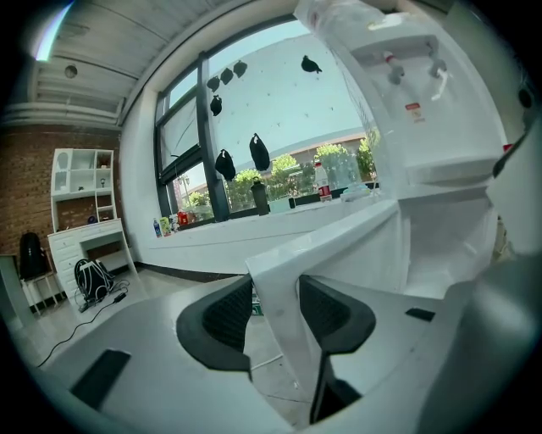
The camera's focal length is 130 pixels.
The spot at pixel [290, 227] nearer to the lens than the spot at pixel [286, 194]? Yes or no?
yes

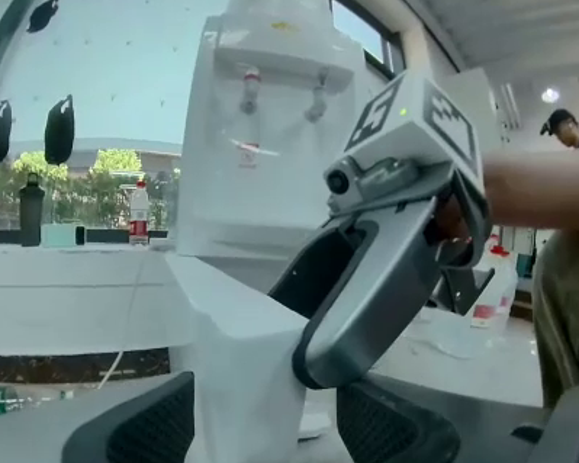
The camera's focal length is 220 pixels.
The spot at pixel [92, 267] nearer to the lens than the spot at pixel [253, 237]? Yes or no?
no

